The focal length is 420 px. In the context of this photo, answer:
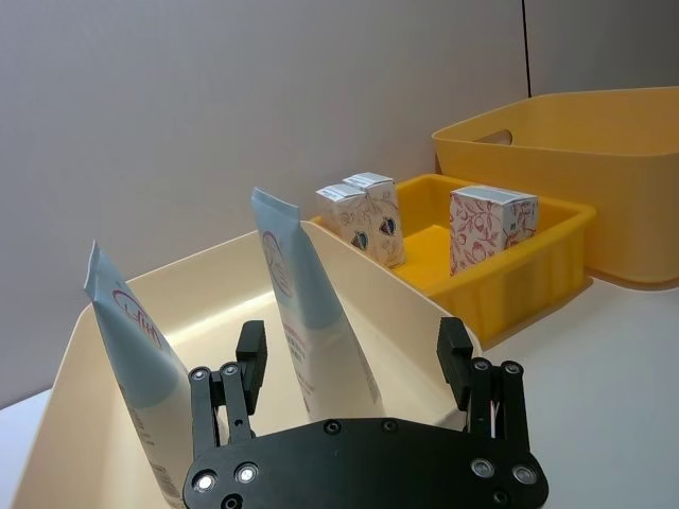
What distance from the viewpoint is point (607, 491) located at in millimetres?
216

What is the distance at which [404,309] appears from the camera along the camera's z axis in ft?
0.988

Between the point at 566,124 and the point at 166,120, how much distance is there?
50.1 centimetres

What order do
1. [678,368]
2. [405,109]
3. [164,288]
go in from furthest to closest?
[405,109]
[164,288]
[678,368]

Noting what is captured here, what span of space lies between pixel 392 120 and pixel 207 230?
255 millimetres

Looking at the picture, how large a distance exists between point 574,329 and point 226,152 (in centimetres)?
36.9

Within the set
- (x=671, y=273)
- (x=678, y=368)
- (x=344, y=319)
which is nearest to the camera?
(x=344, y=319)

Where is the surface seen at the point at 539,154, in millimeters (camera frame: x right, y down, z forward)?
(177, -90, 365)

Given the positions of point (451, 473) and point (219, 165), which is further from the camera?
point (219, 165)

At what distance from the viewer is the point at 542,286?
34.1 cm

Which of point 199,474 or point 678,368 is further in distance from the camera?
point 678,368

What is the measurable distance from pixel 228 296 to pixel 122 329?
0.310m

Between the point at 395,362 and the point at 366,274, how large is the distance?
7.5 cm

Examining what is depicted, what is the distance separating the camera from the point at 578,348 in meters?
0.308

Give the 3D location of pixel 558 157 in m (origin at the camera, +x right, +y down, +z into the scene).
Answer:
(0.185, -0.083, 0.348)

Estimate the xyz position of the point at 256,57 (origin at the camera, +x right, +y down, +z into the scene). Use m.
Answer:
(-0.085, -0.205, 0.428)

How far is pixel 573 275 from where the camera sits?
1.161ft

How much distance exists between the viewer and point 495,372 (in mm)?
154

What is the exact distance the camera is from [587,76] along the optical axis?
603 millimetres

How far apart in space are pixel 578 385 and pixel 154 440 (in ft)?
0.862

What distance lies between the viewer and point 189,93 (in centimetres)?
41.4

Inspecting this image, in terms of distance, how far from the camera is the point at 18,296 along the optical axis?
409 mm

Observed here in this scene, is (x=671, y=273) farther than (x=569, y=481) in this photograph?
Yes
